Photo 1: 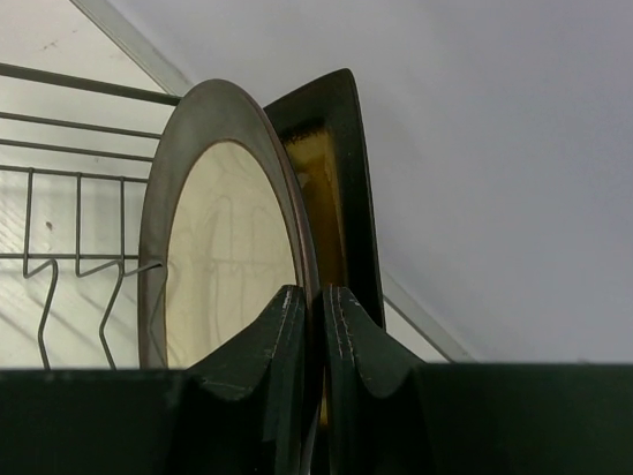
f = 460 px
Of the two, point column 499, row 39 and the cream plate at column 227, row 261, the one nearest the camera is the cream plate at column 227, row 261.
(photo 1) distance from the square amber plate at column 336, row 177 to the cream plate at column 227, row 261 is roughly 66 millimetres
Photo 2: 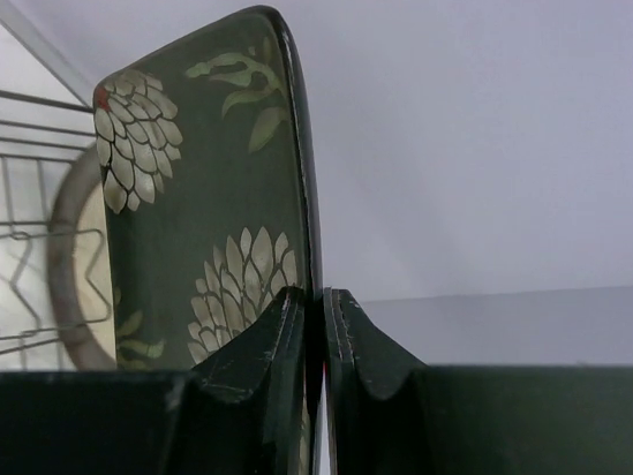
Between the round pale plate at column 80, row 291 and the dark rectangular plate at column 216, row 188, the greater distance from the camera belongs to the round pale plate.
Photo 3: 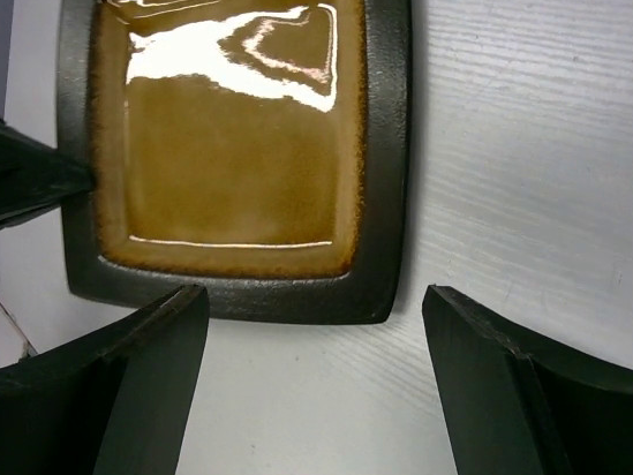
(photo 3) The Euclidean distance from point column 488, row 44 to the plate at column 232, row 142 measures 134 millimetres.
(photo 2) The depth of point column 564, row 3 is 322 millimetres.
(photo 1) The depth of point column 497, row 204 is 356 millimetres.
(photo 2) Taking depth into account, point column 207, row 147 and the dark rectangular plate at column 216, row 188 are 16 millimetres apart.
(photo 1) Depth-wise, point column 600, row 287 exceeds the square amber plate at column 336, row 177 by 144 millimetres.
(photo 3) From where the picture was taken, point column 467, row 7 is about 190 millimetres away.
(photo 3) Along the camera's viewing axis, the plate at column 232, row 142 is 245 millimetres out.
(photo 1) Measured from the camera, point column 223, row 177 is 212 millimetres away.
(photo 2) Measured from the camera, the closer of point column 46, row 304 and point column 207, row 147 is point column 207, row 147.
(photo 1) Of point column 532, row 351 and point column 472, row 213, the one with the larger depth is point column 532, row 351.
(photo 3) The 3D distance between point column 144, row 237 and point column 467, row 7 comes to 204 millimetres.
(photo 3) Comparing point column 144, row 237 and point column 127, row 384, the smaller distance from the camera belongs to point column 127, row 384.
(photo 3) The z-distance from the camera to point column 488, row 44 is 185 millimetres.
